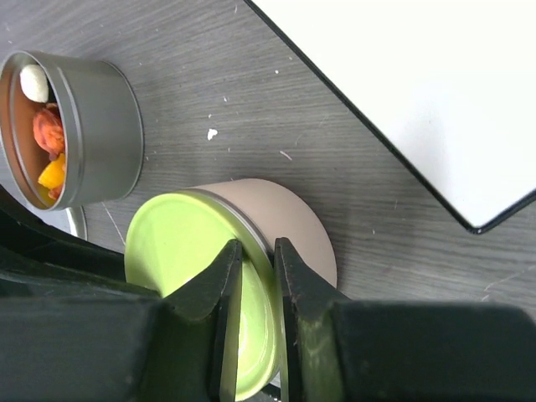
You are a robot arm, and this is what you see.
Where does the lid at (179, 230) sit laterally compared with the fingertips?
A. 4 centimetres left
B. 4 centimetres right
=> A
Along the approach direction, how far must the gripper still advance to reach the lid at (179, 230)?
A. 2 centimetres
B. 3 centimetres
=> A
